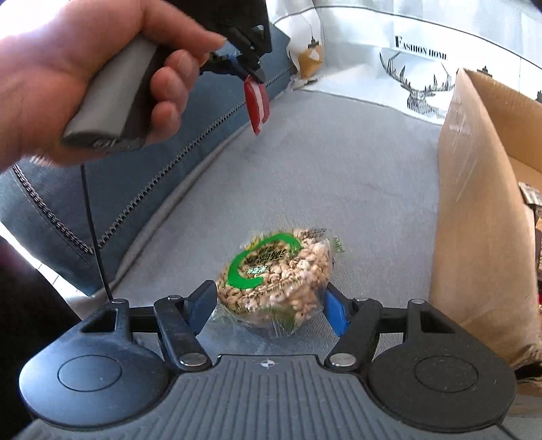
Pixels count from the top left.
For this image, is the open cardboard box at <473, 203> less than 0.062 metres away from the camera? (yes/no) no
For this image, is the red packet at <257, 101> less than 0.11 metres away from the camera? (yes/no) no
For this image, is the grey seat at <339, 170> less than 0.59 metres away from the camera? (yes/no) yes
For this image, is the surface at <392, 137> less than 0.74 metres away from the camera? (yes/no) yes
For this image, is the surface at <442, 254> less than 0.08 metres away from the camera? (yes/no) no
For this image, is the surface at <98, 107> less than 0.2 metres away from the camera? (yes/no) yes
